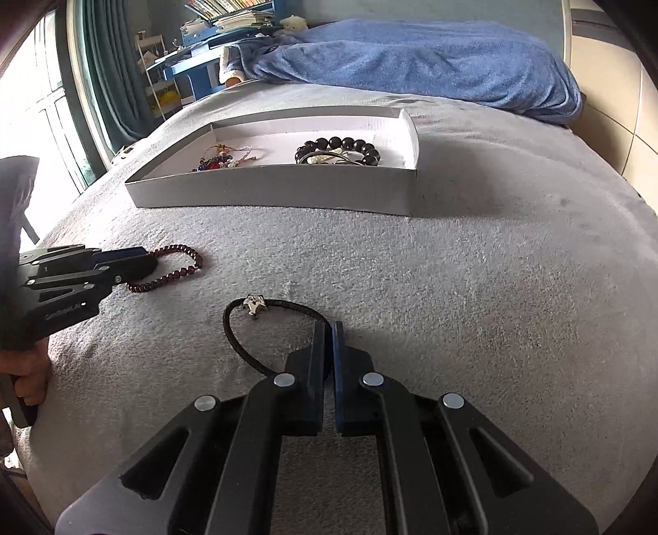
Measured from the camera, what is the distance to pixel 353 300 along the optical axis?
13.0 cm

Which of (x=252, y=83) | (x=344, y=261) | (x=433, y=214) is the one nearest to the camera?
(x=344, y=261)

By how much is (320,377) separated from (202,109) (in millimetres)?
738

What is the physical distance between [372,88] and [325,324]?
2.819 ft

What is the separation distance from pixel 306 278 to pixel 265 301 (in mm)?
27

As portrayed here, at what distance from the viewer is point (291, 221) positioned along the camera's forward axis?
0.579 feet

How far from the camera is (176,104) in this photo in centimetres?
150.1

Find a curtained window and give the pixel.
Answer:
(49,103)

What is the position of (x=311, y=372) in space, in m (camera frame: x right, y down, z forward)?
(-0.005, 0.035, 0.082)

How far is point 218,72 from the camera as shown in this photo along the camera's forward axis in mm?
1389

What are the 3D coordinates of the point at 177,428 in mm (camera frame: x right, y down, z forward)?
(-41, 44, 51)

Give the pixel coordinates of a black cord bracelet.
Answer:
[246, 324]

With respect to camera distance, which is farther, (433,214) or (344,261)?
(433,214)

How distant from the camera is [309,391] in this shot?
74mm

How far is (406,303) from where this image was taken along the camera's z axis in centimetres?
12.5

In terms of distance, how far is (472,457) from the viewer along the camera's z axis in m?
0.042

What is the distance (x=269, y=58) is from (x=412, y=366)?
107.4 centimetres

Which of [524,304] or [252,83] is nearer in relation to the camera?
[524,304]

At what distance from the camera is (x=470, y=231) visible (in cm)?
15.7
